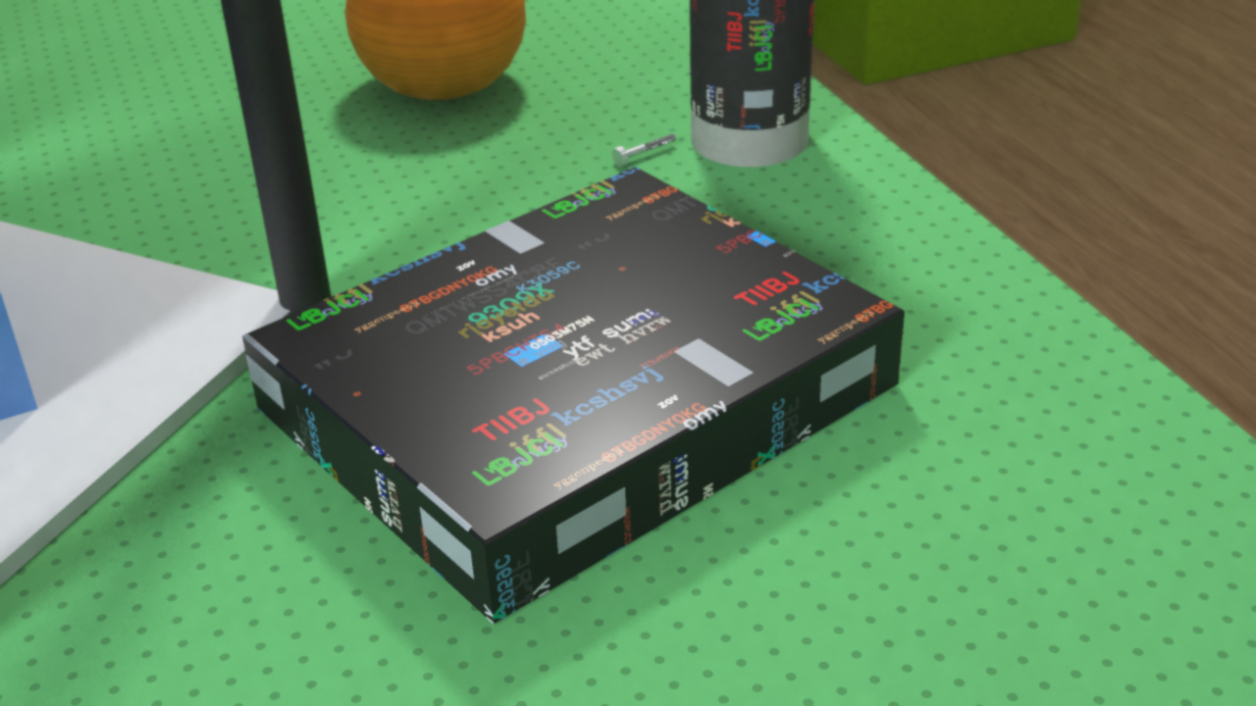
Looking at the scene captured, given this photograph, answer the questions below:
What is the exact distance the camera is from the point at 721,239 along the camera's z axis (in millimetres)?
470

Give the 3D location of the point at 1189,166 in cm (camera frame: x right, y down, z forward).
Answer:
(66.8, -22.2, 181.9)

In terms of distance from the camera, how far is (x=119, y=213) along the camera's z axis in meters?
0.553

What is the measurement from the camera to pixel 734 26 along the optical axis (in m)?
0.535

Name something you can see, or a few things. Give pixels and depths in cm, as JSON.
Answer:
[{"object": "bolt", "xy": [625, 155], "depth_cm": 56.5}]

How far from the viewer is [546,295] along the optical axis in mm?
448

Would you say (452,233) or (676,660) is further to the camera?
(452,233)

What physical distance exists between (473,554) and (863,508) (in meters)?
0.108

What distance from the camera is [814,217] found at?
534 millimetres

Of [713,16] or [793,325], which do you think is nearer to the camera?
[793,325]

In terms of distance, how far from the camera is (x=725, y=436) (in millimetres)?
406

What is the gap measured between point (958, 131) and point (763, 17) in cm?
143.5

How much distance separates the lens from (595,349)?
0.424 metres

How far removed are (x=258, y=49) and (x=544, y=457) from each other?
14.8cm

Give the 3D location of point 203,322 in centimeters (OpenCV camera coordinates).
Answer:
(-13.4, -1.0, 48.2)

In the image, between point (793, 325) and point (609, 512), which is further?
point (793, 325)

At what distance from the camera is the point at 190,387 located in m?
0.453

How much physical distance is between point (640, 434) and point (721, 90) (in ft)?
0.653
